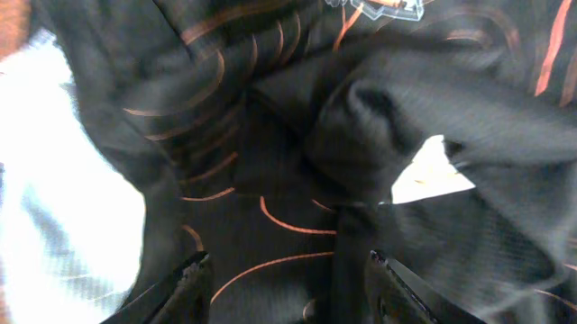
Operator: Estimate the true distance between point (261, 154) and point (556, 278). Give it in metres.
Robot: 0.126 m.
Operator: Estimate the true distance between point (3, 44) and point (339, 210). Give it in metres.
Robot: 0.164 m.
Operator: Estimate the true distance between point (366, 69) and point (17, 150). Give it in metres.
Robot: 0.142 m.
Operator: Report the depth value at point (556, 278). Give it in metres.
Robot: 0.113 m.
